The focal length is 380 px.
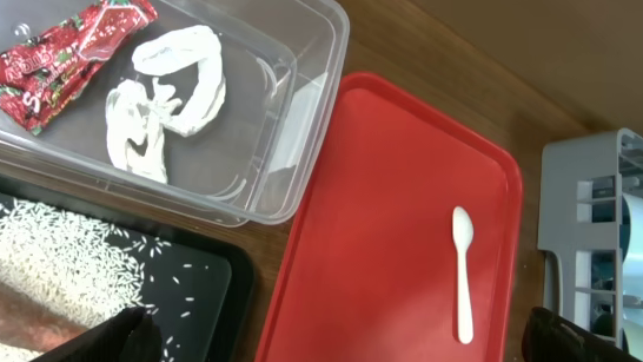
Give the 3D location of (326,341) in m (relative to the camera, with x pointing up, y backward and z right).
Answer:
(-0.153, -0.360, 0.005)

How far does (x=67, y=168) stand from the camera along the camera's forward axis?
0.947 ft

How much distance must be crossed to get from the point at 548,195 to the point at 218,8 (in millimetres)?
481

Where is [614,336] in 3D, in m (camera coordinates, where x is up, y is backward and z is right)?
(-0.177, -0.408, 0.333)

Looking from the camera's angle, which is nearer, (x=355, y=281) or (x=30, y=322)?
(x=30, y=322)

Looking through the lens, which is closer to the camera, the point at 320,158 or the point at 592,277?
the point at 320,158

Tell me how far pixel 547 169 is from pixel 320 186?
363 mm

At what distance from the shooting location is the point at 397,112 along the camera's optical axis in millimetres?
440

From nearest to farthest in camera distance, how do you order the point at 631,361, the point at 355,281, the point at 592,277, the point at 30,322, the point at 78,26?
the point at 631,361 < the point at 30,322 < the point at 78,26 < the point at 355,281 < the point at 592,277

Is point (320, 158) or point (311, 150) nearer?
point (311, 150)

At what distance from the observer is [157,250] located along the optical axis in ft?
1.02

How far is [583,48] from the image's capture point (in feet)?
1.57

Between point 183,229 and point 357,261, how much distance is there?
17.1cm

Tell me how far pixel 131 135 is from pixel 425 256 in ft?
1.04

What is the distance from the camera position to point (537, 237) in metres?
0.52

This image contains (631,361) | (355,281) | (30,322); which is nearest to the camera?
(631,361)

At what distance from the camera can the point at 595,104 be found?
569 mm

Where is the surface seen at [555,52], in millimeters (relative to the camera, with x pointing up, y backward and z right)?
(172, -498, 313)

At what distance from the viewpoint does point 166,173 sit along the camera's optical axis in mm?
313

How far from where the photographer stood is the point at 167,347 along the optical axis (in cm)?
30.3

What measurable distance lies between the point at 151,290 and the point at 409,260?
25.7 centimetres

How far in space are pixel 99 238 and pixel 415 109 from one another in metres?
0.34

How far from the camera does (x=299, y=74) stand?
378mm
